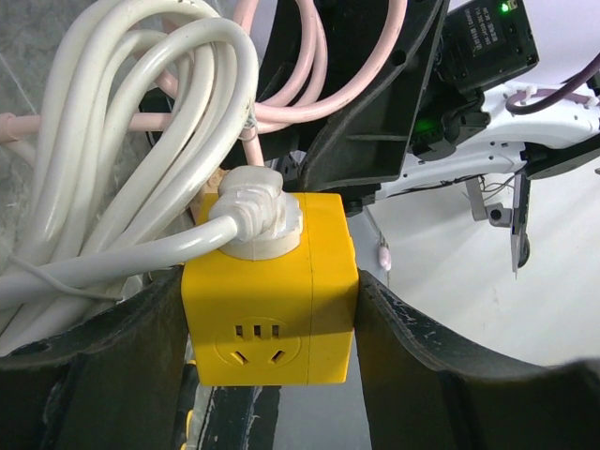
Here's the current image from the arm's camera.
- Distance between pixel (517, 42) and pixel (249, 248) please
Use centimeters. Number only.
= 23.4
- What's the z-distance of pixel (249, 248) from the camera (centimeters)? Number only.
= 12.3
- I want to know how far pixel (89, 106) is from the camera. Use centimeters. Number only.
= 10.6
- Does pixel (317, 397) appear deeper in the image than pixel (100, 413)?
= yes
- I want the one farther from the camera, pixel (364, 165) or pixel (517, 42).
= pixel (517, 42)
